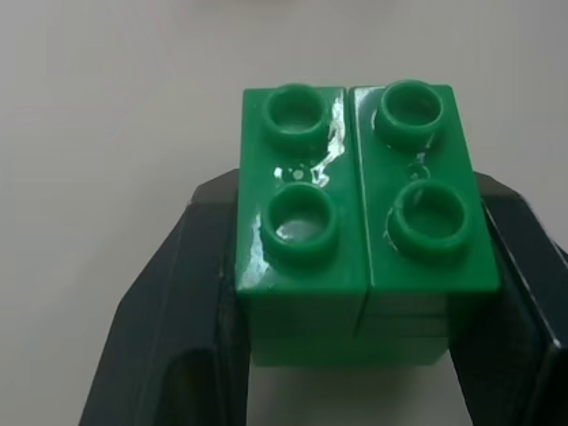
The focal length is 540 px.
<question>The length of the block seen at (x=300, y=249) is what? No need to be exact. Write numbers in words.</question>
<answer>Four centimetres.</answer>
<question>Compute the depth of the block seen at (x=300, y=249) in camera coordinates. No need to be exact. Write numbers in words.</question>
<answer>Six centimetres.</answer>
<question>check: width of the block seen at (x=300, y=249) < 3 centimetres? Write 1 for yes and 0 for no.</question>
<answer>1</answer>
